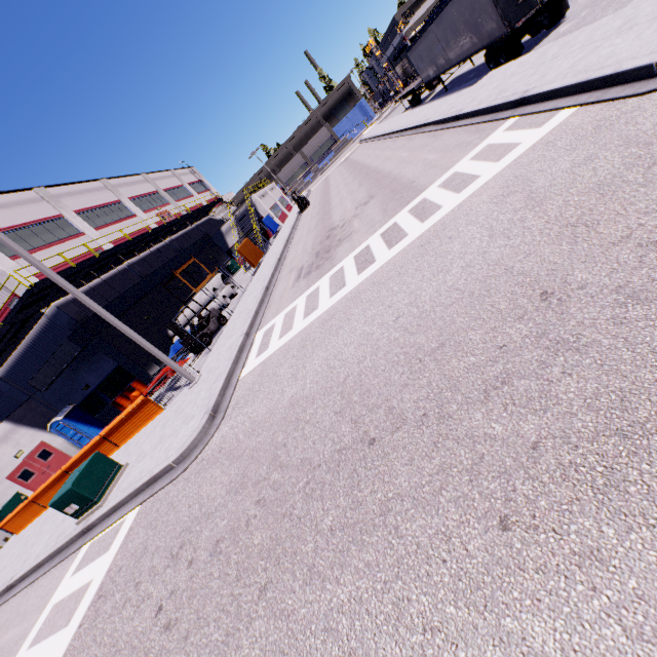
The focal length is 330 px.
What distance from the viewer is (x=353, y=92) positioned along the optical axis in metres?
77.4

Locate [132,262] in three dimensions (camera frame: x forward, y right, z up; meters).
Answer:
(27.59, -16.43, 5.56)

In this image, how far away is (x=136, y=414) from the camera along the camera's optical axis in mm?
13453

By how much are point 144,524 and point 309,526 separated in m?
5.69

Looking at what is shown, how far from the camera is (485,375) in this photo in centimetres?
372

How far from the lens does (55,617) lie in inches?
288

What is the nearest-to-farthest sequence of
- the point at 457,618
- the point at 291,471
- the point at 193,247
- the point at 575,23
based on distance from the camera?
the point at 457,618 < the point at 291,471 < the point at 575,23 < the point at 193,247

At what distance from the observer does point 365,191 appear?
57.6 ft

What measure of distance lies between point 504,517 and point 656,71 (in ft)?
24.8

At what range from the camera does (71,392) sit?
23219 mm

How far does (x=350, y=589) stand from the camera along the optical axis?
309 cm

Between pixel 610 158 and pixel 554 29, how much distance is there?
48.6 feet

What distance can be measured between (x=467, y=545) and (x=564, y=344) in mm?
2126

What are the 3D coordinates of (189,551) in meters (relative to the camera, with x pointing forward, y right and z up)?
(5.42, -2.30, -3.69)

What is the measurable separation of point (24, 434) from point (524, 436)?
29412mm

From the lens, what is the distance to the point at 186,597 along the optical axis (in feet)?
15.3

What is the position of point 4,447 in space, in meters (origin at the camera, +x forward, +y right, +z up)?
(20.56, -20.27, -7.42)

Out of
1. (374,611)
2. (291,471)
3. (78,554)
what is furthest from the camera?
(78,554)

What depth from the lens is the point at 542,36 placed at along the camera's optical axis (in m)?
14.7

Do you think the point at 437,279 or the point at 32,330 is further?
the point at 32,330

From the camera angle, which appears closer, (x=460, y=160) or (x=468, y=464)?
(x=468, y=464)

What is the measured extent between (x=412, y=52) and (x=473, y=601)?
106ft

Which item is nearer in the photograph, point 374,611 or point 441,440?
point 374,611
